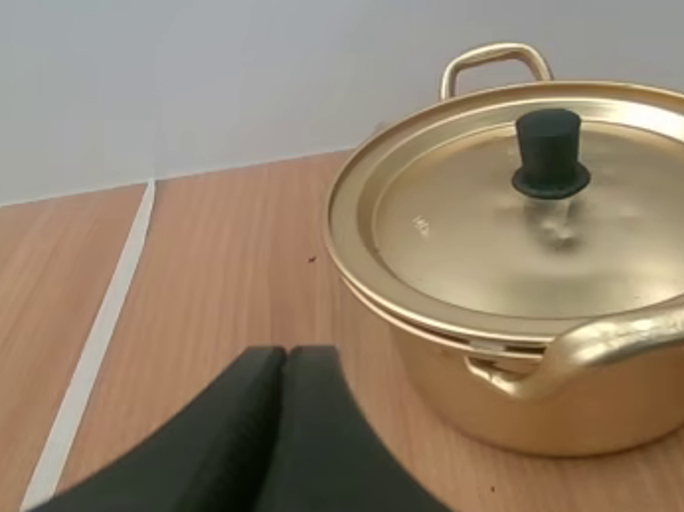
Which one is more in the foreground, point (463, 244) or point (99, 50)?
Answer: point (463, 244)
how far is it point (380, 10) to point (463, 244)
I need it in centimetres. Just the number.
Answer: 23.3
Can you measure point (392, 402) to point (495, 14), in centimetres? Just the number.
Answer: 25.5
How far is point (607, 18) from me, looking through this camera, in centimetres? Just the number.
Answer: 45.0
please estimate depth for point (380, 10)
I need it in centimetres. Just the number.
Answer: 44.8
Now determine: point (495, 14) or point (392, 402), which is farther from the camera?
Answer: point (495, 14)
